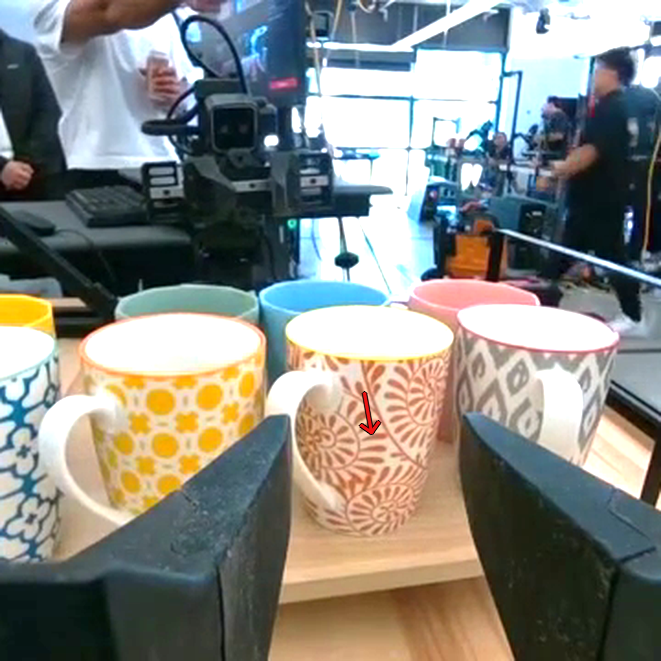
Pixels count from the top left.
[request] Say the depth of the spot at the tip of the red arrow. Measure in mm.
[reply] That's 293 mm.
